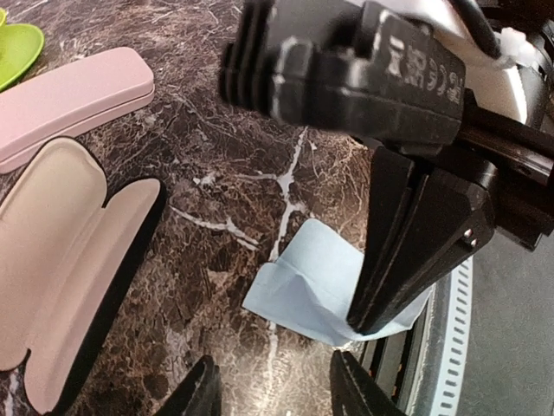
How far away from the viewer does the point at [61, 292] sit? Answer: Around 14.9 cm
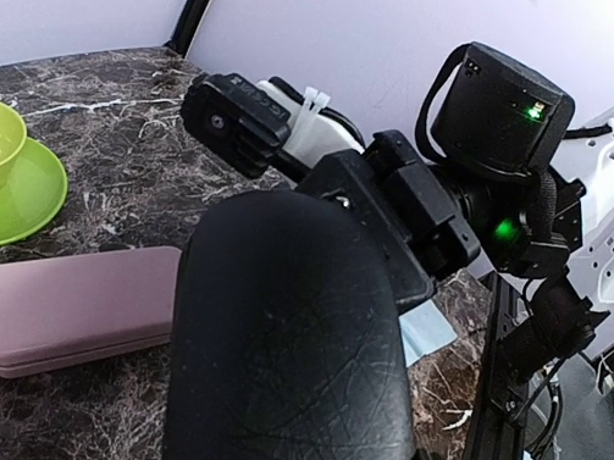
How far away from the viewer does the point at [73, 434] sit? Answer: Around 20.1 cm
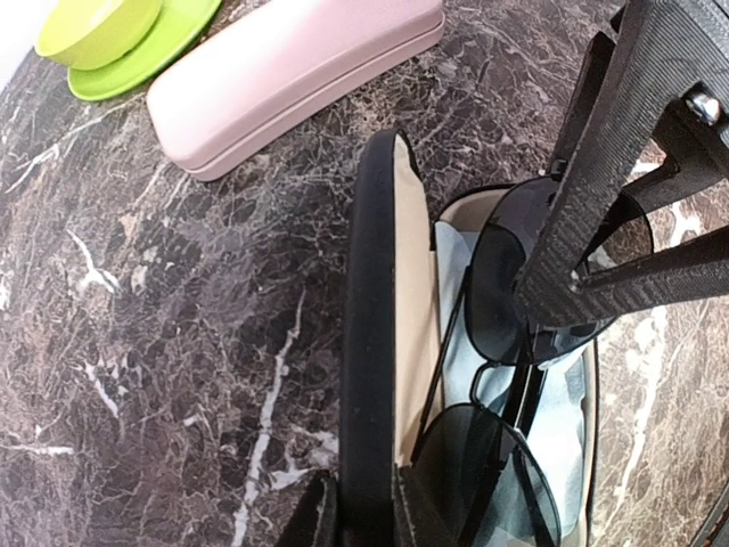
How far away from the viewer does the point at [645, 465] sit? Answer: Around 13.1 cm
